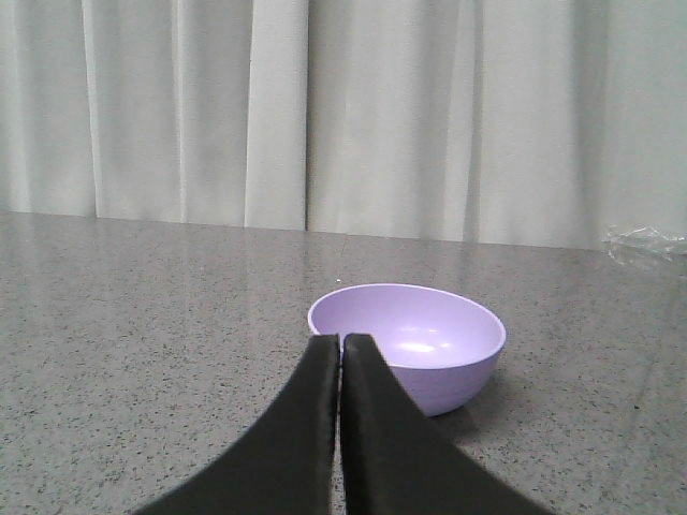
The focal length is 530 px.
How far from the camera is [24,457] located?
0.305 m

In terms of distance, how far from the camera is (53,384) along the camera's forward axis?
37.9 centimetres

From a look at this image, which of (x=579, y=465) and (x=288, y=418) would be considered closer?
(x=288, y=418)

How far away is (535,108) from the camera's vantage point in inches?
29.28

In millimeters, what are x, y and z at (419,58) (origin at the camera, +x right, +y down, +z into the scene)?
(103, -251, 739)

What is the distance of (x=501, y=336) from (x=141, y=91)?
25.52 inches

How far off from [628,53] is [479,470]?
0.815 meters

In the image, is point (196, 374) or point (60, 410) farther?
point (196, 374)

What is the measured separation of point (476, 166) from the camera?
30.74 inches

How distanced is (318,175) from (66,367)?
1.553ft

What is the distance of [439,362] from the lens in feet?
1.306

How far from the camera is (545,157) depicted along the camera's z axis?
758 millimetres

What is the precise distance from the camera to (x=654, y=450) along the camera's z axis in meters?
0.337

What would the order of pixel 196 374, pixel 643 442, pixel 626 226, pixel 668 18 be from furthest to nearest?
pixel 626 226 > pixel 668 18 > pixel 196 374 > pixel 643 442

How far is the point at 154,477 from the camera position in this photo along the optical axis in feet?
0.964

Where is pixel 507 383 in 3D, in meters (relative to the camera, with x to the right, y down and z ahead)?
(0.122, 0.107, 0.404)

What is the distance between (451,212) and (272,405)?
0.731 meters

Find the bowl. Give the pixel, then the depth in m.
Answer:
(413, 343), 0.414 m
